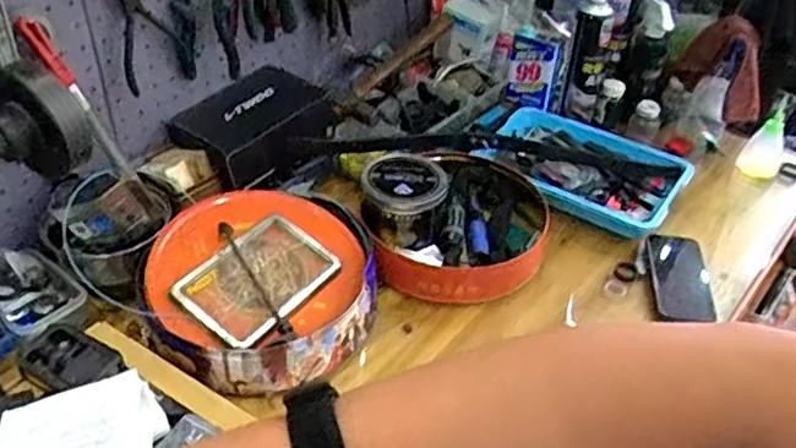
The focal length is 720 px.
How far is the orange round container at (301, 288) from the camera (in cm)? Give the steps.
Edge pixels: (142, 292), (376, 292)
True size: about 30.0 cm
Size in the image = 376 - 142 = 234 px
Depth = focal length * true size / size in the image = 720 * 30.0 / 234 = 92.3 cm
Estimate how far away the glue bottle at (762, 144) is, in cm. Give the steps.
Edge pixels: (782, 109), (741, 173)
True size: about 13.6 cm
Size in the image = sqrt((782 - 741)^2 + (173 - 109)^2) = 76 px
Depth = focal length * true size / size in the image = 720 * 13.6 / 76 = 128.8 cm
